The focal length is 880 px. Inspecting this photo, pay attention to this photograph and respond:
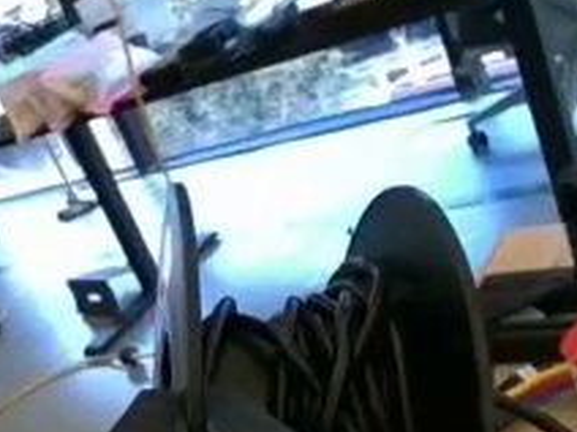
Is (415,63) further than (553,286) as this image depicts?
Yes

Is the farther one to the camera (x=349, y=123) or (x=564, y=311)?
(x=349, y=123)

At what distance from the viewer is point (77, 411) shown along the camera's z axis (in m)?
2.518

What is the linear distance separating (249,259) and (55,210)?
1612 mm

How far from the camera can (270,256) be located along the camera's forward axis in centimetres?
305.8

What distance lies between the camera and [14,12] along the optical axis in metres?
3.881

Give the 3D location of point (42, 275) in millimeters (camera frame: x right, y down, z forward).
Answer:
(-1067, 256, 3720)

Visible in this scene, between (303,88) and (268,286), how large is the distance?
48.65 inches

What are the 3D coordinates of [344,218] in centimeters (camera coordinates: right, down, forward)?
(17.4, 1.3, 312.3)

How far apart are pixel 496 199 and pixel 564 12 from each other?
1.963 ft

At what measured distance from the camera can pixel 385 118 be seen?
375.8 cm

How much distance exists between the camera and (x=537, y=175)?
9.505ft

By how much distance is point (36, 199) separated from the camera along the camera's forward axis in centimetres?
457.4

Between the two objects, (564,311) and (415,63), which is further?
(415,63)

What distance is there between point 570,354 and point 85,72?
6.321ft

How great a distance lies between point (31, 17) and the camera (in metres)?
3.853

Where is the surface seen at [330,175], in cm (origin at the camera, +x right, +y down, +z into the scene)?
(14.5, -15.3, 354.7)

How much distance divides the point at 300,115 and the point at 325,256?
1.111m

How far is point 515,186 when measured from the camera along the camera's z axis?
2874 mm

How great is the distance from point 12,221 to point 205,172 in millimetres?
1159

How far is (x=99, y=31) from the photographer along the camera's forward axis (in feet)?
8.080
